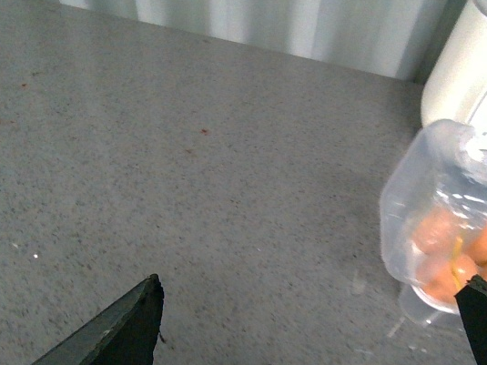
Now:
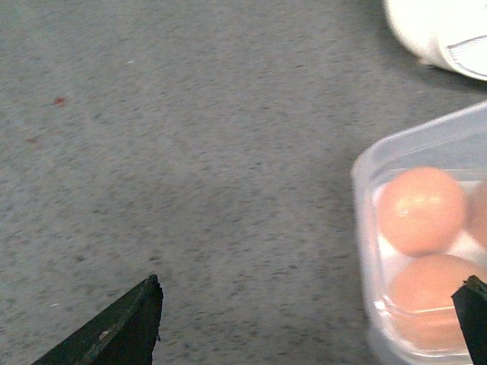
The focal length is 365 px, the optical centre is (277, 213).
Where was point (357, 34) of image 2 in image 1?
[398, 130]
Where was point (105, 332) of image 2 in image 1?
on the gripper
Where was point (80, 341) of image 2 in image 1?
on the gripper
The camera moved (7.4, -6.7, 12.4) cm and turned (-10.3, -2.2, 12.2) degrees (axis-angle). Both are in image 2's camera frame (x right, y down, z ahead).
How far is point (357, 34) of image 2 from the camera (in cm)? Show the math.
Match in image 1: (398, 130)
Lens distortion: small
Without the rotation = (398, 130) rotated by (10.3, 2.2, -12.2) degrees = (393, 28)
Disparity in x = 393 - 357 = 36 px
Pixels from centre = 393 - 277 = 116 px
Depth = (focal length × move right - pixels from centre × move ahead) / disparity = (365 × 7.4 - 116 × 12.4) / 36 = (2701 - 1438.4) / 36 = 1262.6 / 36 = 35.1 cm
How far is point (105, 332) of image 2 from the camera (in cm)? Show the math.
Match in image 1: it moves with the camera, so can't triangulate
Depth by eye ≈ 7.5 cm
